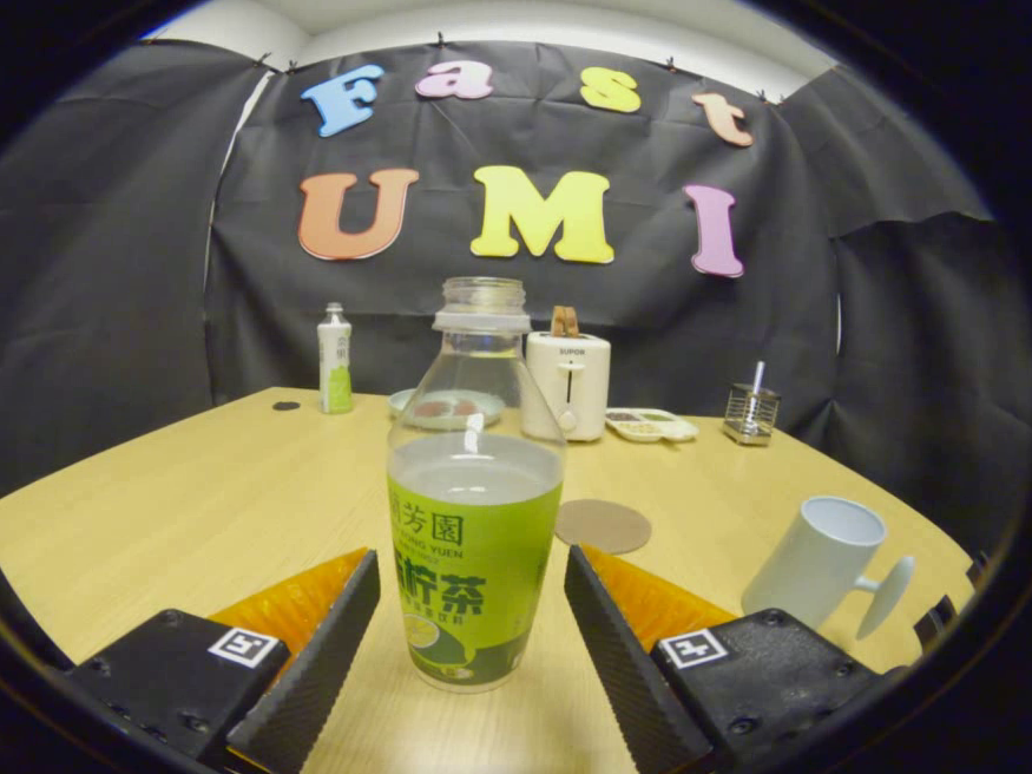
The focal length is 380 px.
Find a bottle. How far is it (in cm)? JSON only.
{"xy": [477, 439], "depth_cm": 11.7}
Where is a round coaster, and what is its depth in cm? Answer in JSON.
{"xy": [603, 524], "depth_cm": 31.0}
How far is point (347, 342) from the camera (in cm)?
62.1
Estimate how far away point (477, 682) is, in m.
0.131
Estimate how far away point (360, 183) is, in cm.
77.0
